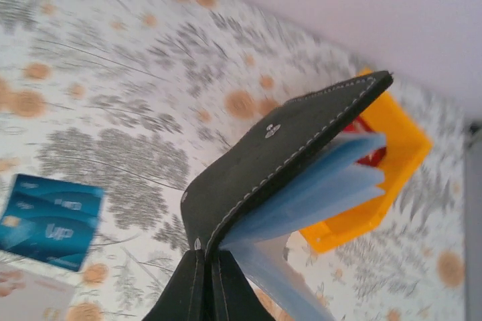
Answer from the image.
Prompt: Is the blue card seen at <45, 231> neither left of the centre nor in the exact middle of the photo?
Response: no

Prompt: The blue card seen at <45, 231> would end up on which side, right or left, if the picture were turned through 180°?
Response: right

